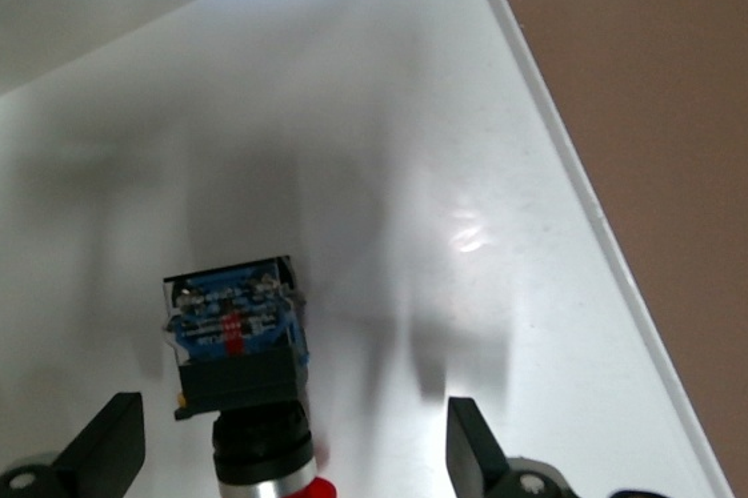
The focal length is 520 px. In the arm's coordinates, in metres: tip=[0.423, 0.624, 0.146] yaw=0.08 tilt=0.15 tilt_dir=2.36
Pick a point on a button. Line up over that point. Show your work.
Button: at (240, 401)
Going straight down, the gripper lands at: (300, 409)
Error right in the picture ≈ -0.013 m
Error up in the picture ≈ 0.011 m
Picture right, in the arm's axes = (cos(yaw), sin(yaw)) = (cos(0.08), sin(0.08)) = (0.997, 0.080)
Picture up, in the arm's axes = (-sin(yaw), cos(yaw)) = (-0.080, 0.997)
Move = error right * picture right + error up * picture up = -0.013 * (0.997, 0.080) + 0.011 * (-0.080, 0.997) = (-0.014, 0.010) m
Target = tip + move = (0.423, 0.624) + (-0.014, 0.010) = (0.409, 0.634) m
Length of the move = sqrt((-0.014)^2 + 0.010^2) = 0.017 m
Lined up before the move (within 0.02 m)? 0.017 < 0.02, so yes
